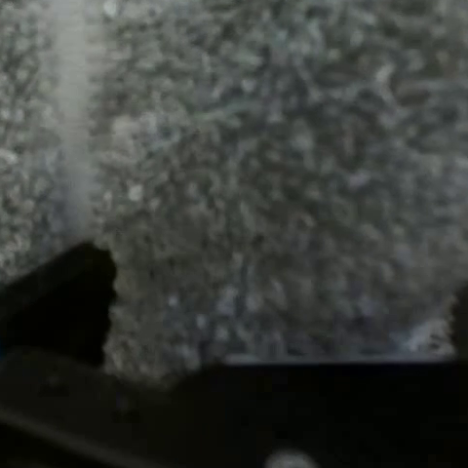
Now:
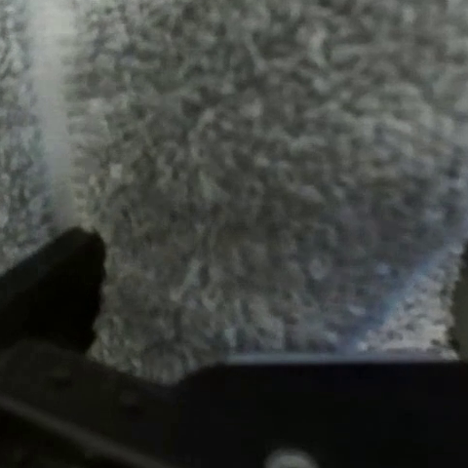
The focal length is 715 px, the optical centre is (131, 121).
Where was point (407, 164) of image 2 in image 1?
moved
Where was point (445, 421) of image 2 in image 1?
on the gripper
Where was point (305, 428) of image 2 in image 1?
on the gripper
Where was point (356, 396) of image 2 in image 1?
on the gripper
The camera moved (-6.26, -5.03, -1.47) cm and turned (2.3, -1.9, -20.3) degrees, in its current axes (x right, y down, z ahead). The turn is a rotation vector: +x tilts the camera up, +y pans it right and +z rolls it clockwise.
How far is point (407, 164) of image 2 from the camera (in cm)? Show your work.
In image 1: it moved, so can't triangulate
Estimated depth ≈ 11.8 cm
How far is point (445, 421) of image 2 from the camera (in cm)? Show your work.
In image 1: it moves with the camera, so can't triangulate
Estimated depth ≈ 8.5 cm
